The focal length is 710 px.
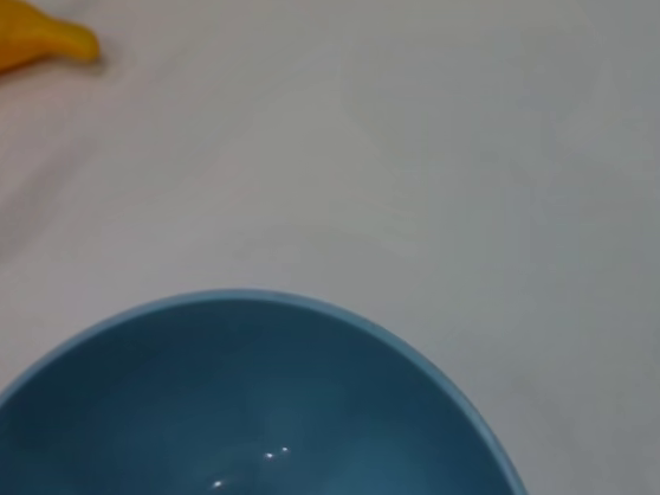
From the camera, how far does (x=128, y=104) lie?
32.2 cm

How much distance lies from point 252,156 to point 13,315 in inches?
4.35

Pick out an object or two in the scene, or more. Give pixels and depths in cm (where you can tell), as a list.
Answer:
- blue bowl [234, 423]
- banana [14, 37]: 32.5 cm

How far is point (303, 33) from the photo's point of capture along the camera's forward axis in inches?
13.04

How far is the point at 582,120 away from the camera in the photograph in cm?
28.7

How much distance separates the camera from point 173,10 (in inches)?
13.81

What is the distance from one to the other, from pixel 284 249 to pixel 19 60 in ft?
0.536

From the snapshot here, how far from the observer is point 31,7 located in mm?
330

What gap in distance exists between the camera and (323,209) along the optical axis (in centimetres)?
28.1

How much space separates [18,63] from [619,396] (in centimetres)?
29.0

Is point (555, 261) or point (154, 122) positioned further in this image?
point (154, 122)

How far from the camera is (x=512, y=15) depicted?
321mm

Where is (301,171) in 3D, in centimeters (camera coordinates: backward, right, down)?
(-29.2, -1.2, -3.1)

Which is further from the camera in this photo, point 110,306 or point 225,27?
point 225,27

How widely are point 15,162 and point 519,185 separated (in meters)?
0.212

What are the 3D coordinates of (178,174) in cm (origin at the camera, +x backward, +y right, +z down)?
(-29.9, -6.3, -3.0)

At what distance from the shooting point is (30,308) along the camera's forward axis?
0.902 ft
